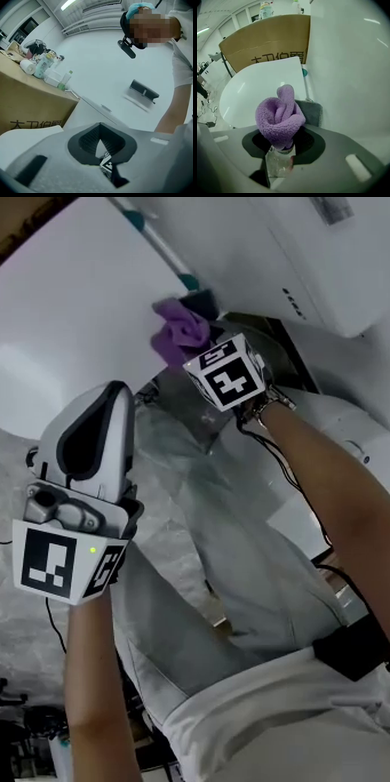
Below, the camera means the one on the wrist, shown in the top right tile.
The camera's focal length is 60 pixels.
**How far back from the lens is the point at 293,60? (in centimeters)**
25.5 cm

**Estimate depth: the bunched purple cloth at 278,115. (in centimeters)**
8.2 cm

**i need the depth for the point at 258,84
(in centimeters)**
22.3 cm

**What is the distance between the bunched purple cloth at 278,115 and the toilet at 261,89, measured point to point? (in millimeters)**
176 mm

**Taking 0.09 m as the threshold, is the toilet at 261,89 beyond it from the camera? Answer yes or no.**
yes

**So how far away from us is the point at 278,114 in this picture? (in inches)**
3.3 in

